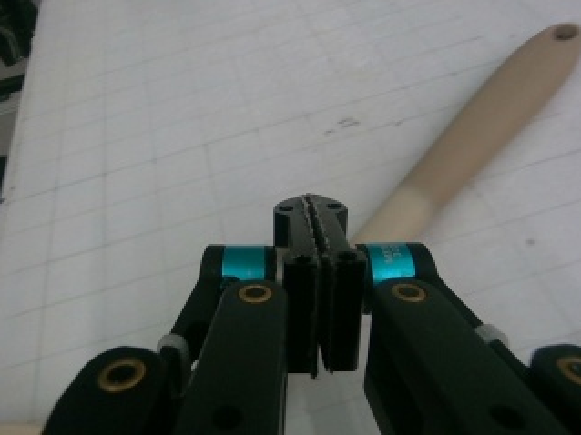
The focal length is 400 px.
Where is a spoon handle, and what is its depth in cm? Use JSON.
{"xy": [481, 115], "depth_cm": 14.9}
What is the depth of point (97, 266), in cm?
15.1
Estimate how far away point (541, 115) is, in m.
0.155
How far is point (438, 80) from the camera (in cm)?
17.4
